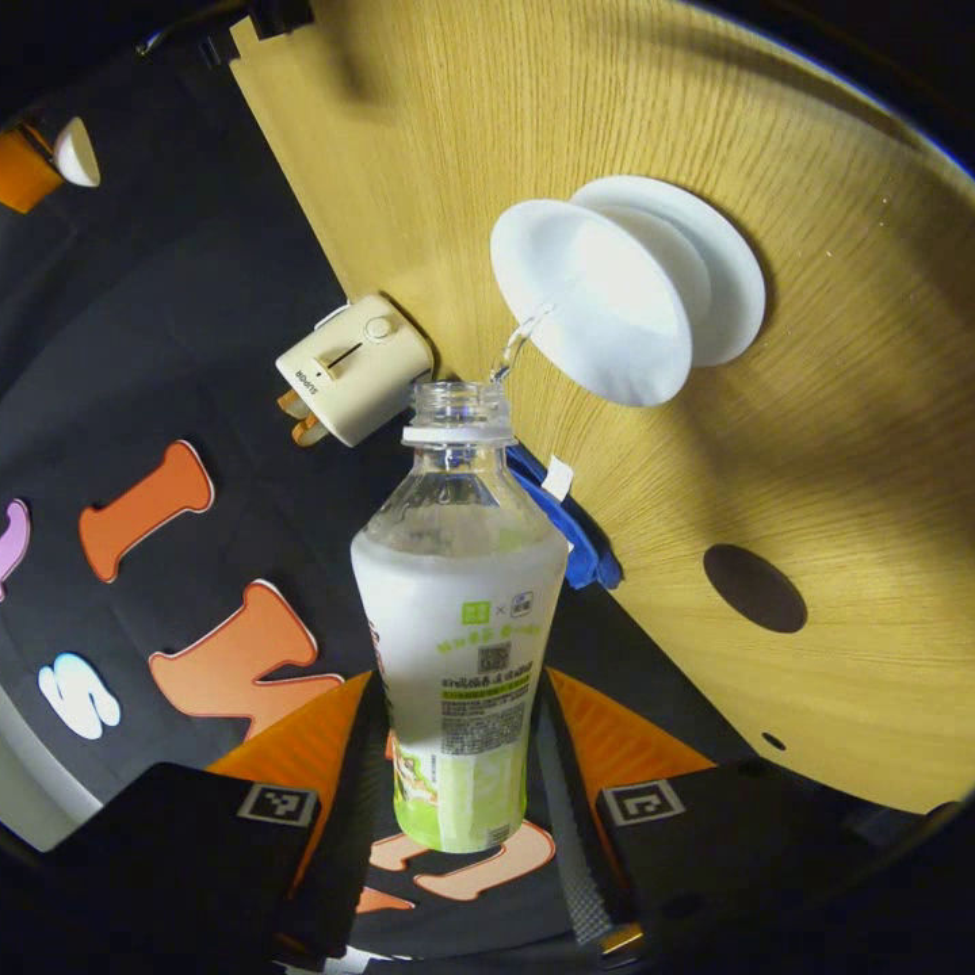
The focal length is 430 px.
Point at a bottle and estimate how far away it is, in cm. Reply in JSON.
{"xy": [459, 550], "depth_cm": 9.1}
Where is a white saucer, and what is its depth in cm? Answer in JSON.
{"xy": [723, 329], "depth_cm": 12.1}
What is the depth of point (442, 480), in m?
0.102
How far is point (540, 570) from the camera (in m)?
0.093
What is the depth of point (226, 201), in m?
0.462
